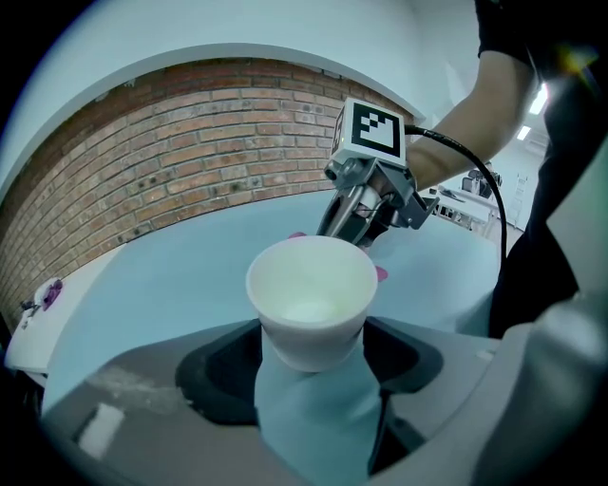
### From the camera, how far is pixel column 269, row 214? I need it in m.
0.46

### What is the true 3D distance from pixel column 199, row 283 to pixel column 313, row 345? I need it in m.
0.23

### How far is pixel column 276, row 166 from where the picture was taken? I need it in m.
0.60

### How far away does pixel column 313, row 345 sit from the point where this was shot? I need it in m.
0.06

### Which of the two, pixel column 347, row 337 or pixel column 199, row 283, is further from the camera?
pixel column 199, row 283

